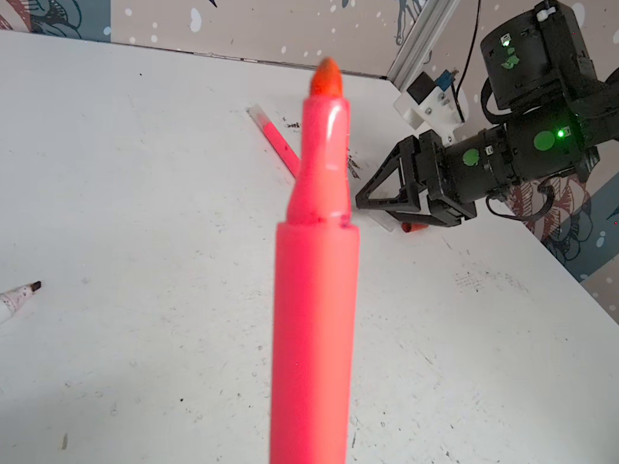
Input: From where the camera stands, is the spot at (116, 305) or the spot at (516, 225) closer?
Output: The spot at (116, 305).
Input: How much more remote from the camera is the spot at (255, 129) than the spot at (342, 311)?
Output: Approximately 44.8cm.
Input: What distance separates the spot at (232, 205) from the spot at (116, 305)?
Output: Approximately 15.4cm.
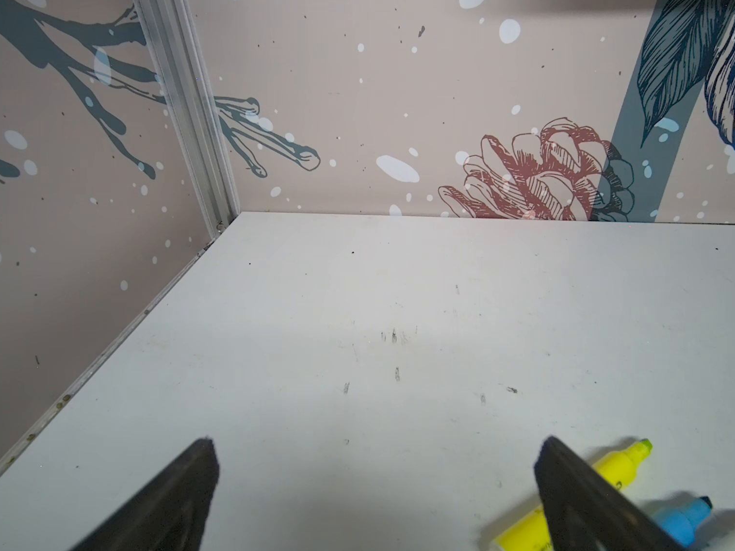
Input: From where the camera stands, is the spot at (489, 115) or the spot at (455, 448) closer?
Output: The spot at (455, 448).
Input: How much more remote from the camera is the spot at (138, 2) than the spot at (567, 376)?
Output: Approximately 11.3cm.
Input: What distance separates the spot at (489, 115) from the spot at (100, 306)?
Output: Approximately 49.3cm.
